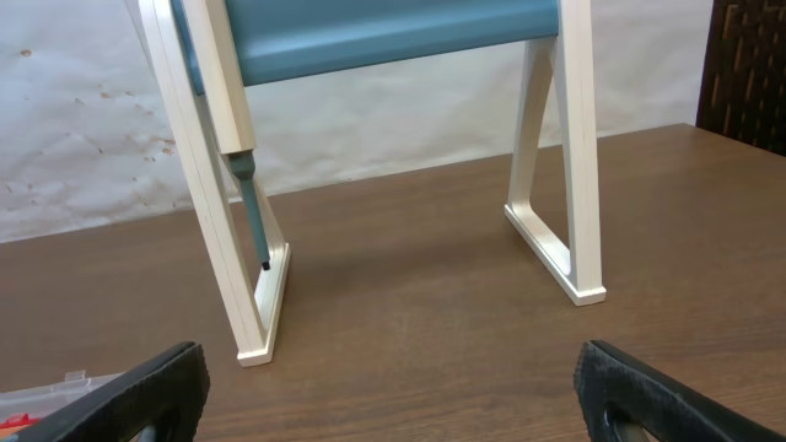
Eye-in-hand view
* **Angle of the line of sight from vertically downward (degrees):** 60
